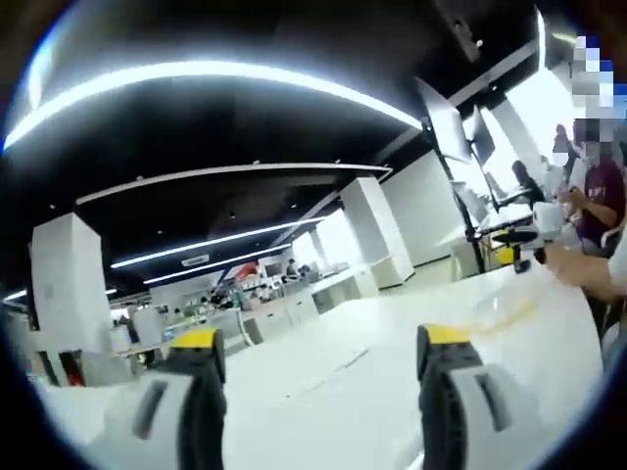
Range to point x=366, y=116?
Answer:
Approximately 2.97 m
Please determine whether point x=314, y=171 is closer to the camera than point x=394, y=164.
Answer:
Yep
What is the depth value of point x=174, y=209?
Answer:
Approximately 2.88 m
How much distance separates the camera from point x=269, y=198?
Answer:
Approximately 4.19 m
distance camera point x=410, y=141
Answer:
Approximately 4.43 m
